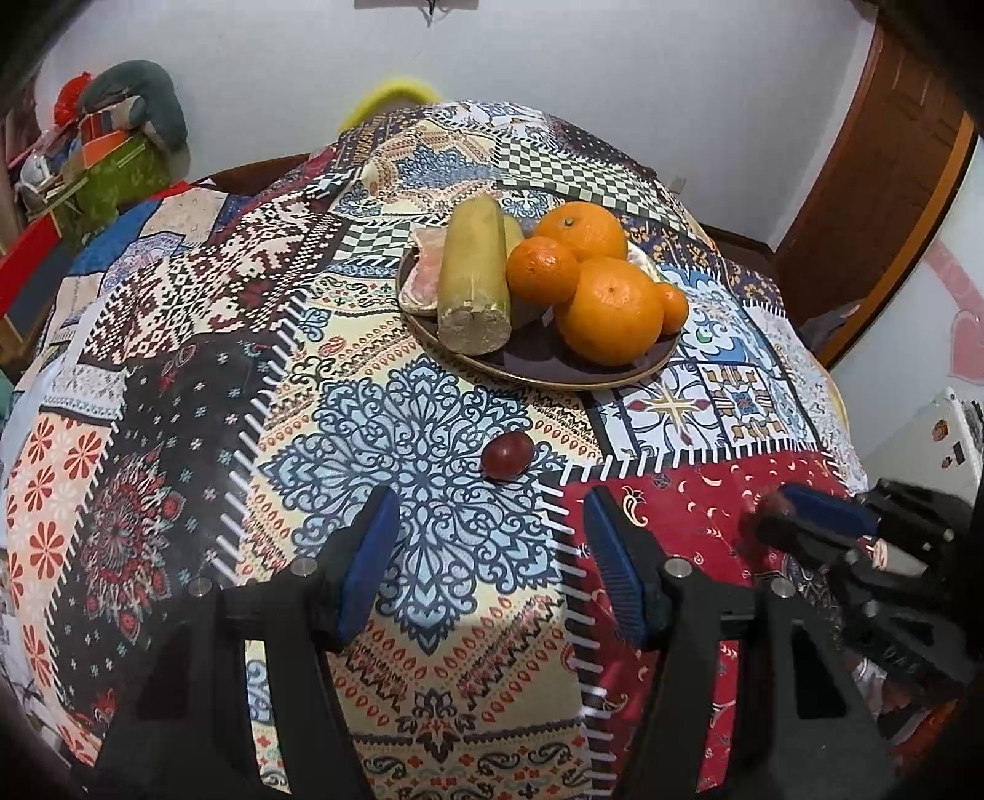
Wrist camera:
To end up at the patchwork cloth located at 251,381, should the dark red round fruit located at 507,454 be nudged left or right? left
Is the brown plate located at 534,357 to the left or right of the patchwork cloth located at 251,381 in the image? right
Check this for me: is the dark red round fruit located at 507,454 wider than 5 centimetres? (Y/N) N.
